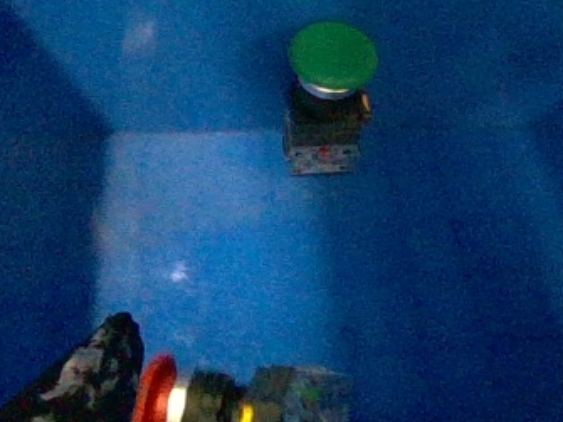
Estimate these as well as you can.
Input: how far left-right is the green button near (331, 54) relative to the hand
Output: Left: 2.5 centimetres
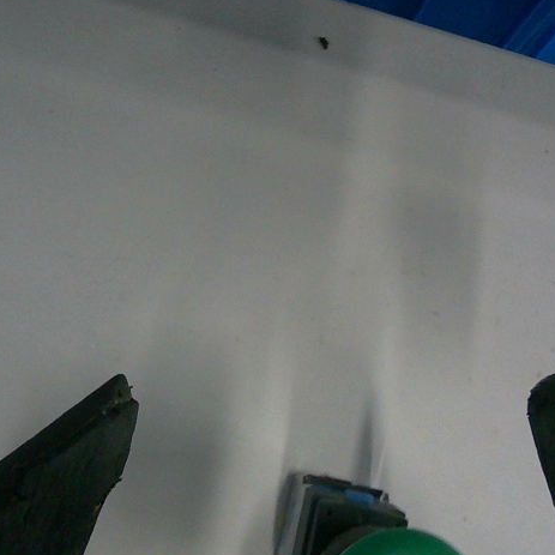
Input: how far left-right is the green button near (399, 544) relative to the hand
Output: Right: 1.4 centimetres
